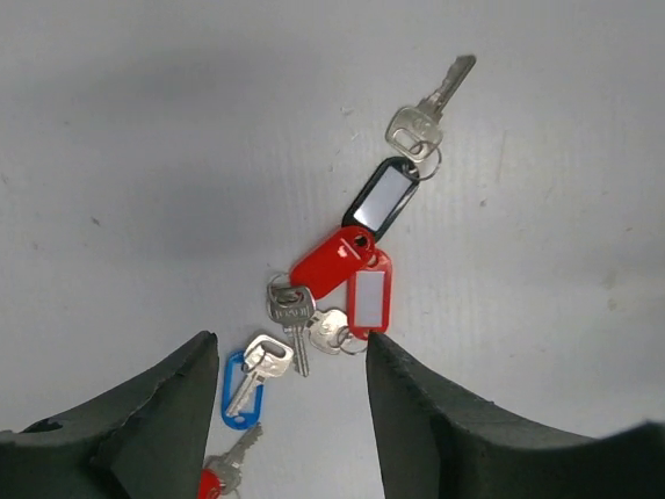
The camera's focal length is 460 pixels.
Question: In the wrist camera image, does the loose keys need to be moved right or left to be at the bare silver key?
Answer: Right

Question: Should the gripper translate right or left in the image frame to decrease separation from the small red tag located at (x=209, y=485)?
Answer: Left

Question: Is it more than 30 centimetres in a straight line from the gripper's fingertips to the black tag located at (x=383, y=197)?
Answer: Nope

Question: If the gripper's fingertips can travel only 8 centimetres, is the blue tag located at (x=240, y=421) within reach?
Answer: Nope

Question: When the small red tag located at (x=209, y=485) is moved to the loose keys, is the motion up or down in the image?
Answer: Up

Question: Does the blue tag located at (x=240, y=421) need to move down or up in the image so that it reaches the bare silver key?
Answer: Up

